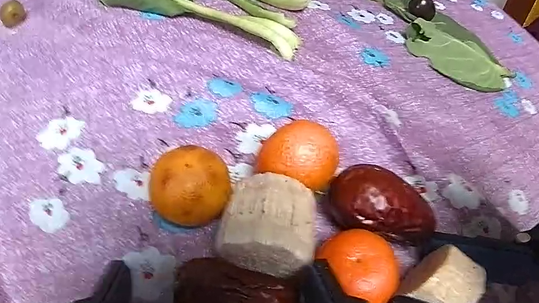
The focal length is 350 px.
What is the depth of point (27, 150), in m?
0.165
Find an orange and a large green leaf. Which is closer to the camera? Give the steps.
Orange: pixel (187, 180), depth ≈ 13.0 cm
Large green leaf: pixel (459, 59), depth ≈ 22.7 cm
Comparison: 13.0 < 22.7
Answer: orange
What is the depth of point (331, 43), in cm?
22.8
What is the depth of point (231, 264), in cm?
11.9
